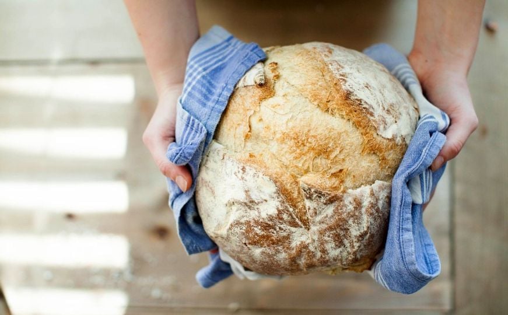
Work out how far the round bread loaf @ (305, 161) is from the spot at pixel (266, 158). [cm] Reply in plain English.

My estimate is 4.2 cm.

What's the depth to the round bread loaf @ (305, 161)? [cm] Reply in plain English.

The round bread loaf @ (305, 161) sits about 71.8 cm away.

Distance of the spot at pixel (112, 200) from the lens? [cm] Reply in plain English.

It's roughly 105.1 cm from the lens.

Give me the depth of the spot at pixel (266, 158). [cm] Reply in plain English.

72.4 cm from the camera.

